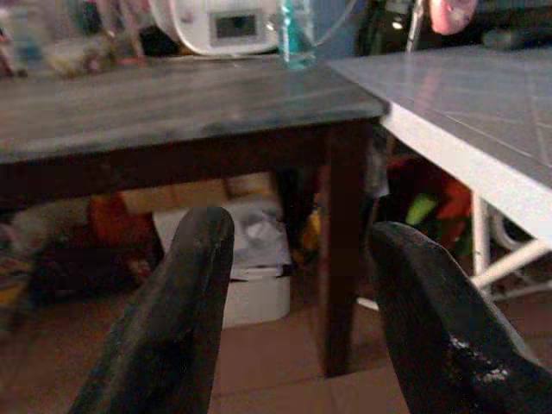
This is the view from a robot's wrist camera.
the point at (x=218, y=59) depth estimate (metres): 0.693
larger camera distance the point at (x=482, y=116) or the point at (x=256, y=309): point at (x=256, y=309)
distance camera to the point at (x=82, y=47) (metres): 0.697
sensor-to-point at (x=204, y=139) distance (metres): 0.431
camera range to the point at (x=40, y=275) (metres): 1.036
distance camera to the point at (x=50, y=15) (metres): 0.825
